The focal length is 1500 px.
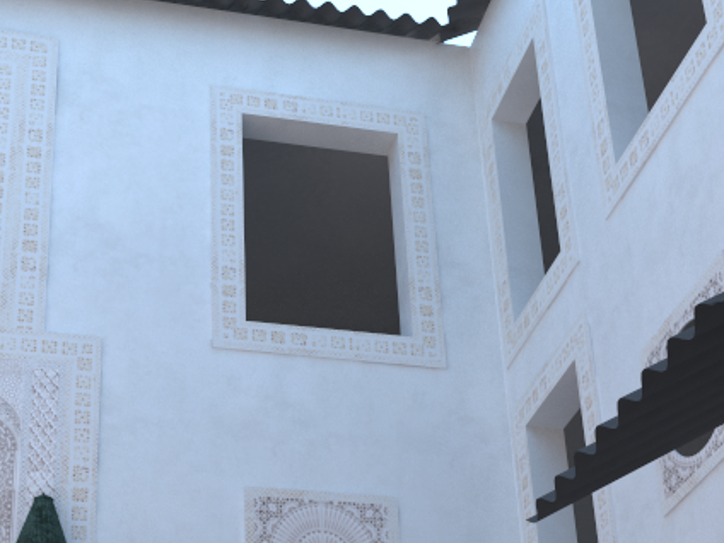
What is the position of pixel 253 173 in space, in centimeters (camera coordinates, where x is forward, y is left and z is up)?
(731, 52, 46)

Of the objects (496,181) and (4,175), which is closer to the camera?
(4,175)

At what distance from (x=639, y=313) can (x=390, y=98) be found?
2088mm

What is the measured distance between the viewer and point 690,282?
4.31 m

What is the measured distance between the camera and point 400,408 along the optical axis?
5545 mm

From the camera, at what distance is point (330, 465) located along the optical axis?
17.5ft

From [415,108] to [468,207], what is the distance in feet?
1.69

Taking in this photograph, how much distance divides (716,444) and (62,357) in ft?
7.85

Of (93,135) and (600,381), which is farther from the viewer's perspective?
(93,135)

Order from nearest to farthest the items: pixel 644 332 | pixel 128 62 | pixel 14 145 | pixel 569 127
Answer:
pixel 644 332
pixel 569 127
pixel 14 145
pixel 128 62

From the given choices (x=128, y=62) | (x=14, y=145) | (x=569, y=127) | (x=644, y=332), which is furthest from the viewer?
(x=128, y=62)

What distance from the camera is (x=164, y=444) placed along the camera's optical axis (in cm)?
521

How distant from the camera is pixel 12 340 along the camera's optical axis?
529cm

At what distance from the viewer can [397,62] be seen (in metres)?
6.52

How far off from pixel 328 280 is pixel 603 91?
3.20m

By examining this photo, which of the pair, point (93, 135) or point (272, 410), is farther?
point (93, 135)

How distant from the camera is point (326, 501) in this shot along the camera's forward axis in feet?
17.2

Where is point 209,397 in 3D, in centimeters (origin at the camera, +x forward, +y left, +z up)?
(537, 55, -45)

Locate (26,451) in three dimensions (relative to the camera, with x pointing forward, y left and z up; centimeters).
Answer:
(506, 114, -61)

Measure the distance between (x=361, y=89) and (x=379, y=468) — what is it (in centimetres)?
176

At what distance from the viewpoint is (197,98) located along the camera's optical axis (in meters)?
6.13

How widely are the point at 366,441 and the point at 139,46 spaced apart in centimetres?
191

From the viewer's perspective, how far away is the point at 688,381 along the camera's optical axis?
9.80 feet
